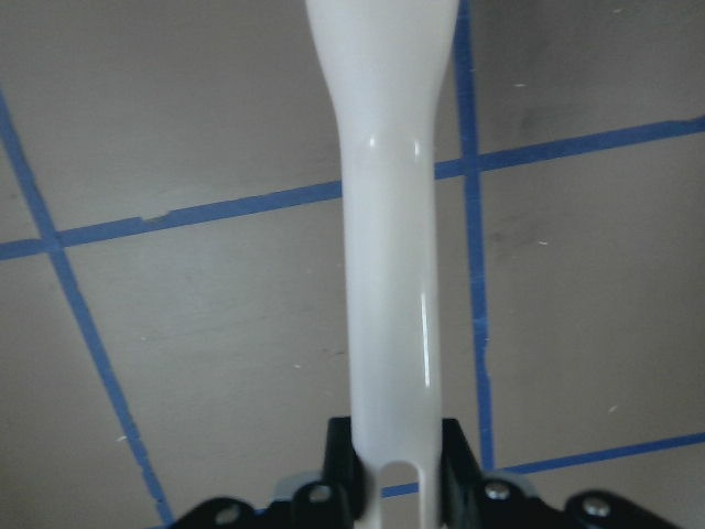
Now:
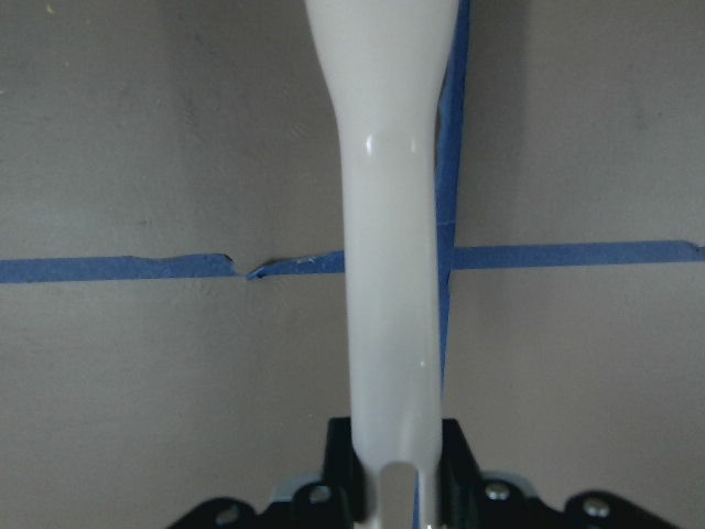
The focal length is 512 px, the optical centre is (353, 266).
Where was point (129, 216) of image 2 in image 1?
[673, 90]
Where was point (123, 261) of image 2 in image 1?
[660, 125]
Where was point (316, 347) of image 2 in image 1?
out of view
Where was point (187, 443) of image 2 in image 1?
[668, 269]
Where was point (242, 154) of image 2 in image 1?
out of view
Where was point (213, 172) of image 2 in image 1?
out of view
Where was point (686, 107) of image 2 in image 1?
out of view
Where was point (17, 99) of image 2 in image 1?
[622, 15]
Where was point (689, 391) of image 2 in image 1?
out of view
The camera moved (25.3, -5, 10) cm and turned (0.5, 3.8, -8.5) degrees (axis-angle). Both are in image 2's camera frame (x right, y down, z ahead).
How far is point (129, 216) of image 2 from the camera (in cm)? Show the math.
In image 1: (673, 90)
Lens distortion: small
With the camera's turn undone = (673, 90) rotated by (-0.5, -3.8, 8.5) degrees = (648, 146)
Parallax in x = 648 - 129 = 519 px
Pixels from centre = 648 - 353 = 295 px
Depth = (focal length × move right - pixels from centre × move ahead) / parallax = (512 × 25.3 - 295 × 10) / 519 = (12953.6 - 2950) / 519 = 10003.6 / 519 = 19.3 cm
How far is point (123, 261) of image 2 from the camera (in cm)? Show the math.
In image 1: (660, 125)
Lens distortion: small
With the camera's turn undone = (660, 125) rotated by (-0.5, -3.8, 8.5) degrees = (631, 178)
Parallax in x = 631 - 123 = 508 px
Pixels from centre = 631 - 353 = 278 px
Depth = (focal length × move right - pixels from centre × move ahead) / parallax = (512 × 25.3 - 278 × 10) / 508 = (12953.6 - 2780) / 508 = 10173.6 / 508 = 20.0 cm
